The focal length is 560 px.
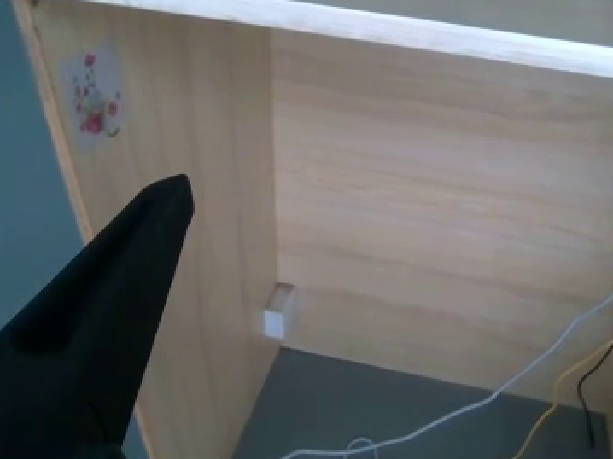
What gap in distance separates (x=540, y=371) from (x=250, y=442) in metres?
0.66

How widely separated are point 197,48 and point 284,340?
0.85 meters

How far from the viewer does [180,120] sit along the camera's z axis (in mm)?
647

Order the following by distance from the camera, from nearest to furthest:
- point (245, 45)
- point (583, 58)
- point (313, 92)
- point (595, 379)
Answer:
point (583, 58), point (245, 45), point (313, 92), point (595, 379)

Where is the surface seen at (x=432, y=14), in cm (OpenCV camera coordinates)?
(7.0, -11.9, 29.6)

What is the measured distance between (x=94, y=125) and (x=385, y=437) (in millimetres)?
978

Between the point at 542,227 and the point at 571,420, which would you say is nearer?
the point at 542,227

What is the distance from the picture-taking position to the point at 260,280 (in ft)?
3.71

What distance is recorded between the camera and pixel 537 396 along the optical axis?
122.9 cm

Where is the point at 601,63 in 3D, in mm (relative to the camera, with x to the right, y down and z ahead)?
(149, -83, 261)

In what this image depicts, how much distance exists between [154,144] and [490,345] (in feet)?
2.95

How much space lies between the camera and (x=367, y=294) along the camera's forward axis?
1.20 meters

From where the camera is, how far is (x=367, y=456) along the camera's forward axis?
118.0 centimetres

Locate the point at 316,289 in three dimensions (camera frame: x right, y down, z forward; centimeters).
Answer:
(2.5, 13.4, 123.8)

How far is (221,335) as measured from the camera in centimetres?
97.5

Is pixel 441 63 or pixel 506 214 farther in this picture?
pixel 506 214

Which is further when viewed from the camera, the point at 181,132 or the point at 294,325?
the point at 294,325

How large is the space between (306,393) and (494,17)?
110.4cm

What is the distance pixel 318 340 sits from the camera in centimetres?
134.1

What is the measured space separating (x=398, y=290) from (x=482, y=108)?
0.45 m

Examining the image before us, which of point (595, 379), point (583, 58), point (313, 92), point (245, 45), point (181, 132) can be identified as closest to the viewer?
point (583, 58)

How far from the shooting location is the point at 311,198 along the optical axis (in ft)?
3.58

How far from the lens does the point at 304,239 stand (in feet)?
3.80
